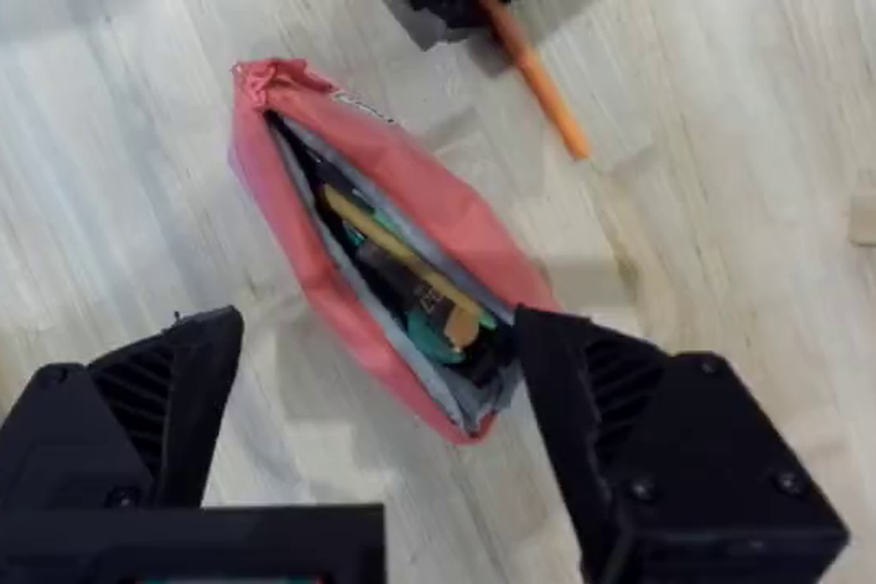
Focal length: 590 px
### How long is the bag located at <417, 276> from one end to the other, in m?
0.216

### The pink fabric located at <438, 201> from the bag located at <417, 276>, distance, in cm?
5.4

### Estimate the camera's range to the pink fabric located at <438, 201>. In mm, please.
290

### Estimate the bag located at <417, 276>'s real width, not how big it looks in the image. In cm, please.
9.3

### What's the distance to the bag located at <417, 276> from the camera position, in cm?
32.9

